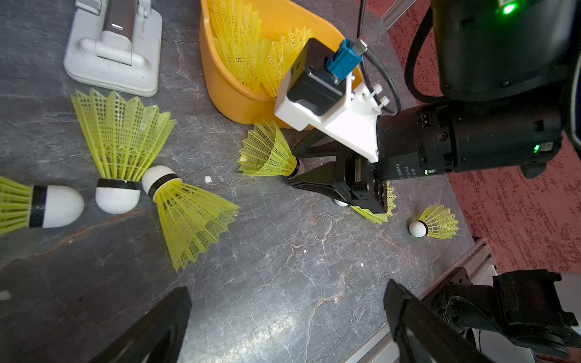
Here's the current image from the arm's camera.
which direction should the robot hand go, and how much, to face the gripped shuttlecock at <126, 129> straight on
Roughly 11.5 cm left and 5.3 cm up.

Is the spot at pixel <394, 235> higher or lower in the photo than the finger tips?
The spot at pixel <394, 235> is higher in the photo.

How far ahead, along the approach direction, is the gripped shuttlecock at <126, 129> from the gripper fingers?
Approximately 8.2 cm.

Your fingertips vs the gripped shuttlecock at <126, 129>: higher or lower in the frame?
In the frame, the fingertips appear lower than the gripped shuttlecock at <126, 129>.

